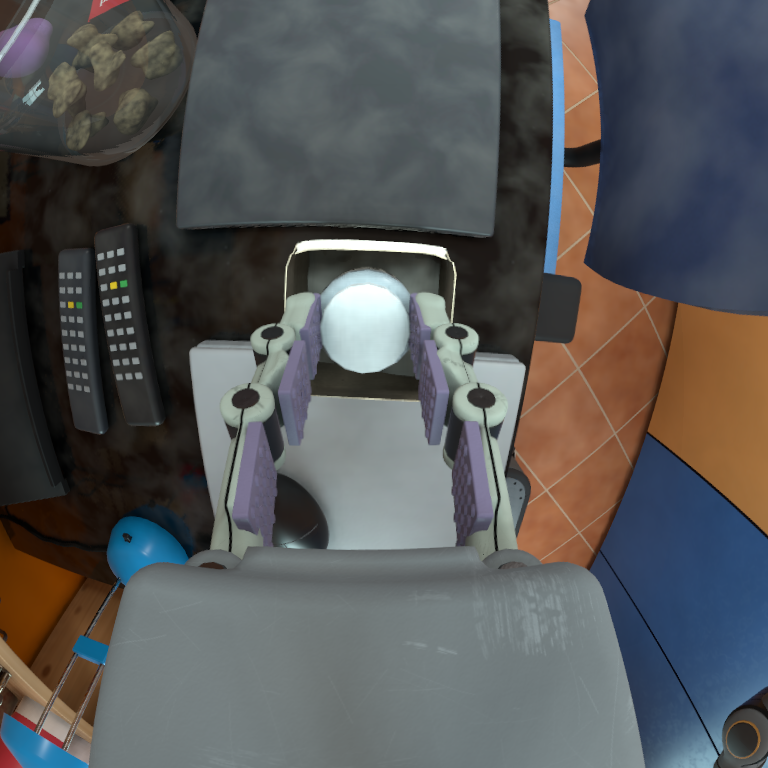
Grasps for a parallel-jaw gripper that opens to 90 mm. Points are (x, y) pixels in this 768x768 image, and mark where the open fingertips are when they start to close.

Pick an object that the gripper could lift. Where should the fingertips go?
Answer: [[106, 349], [163, 341]]

